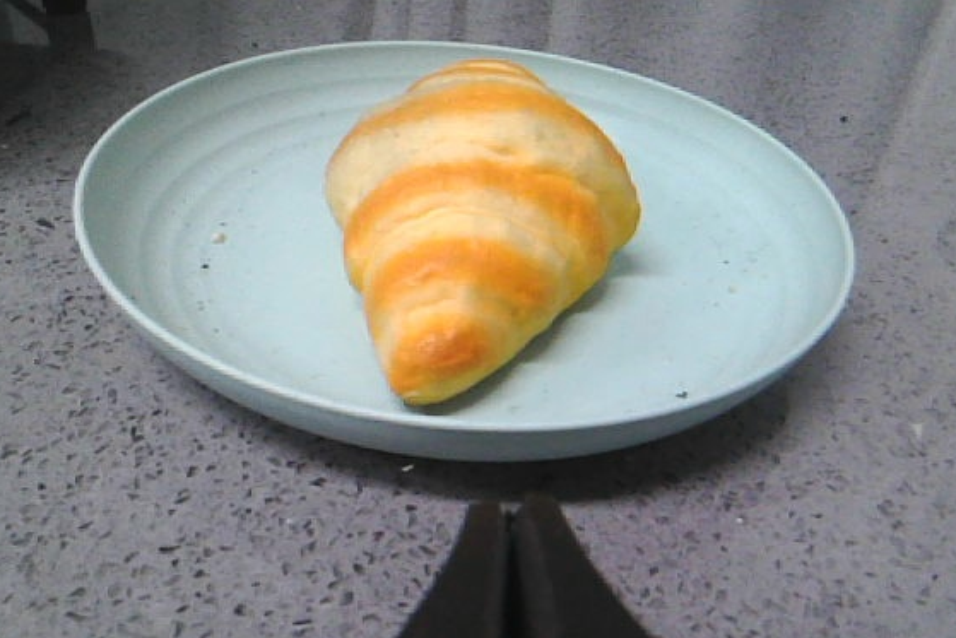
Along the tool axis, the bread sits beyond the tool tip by 9 cm.
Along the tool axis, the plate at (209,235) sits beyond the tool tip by 13 cm.
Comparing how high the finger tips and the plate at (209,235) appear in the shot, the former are lower.
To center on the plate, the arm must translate left.
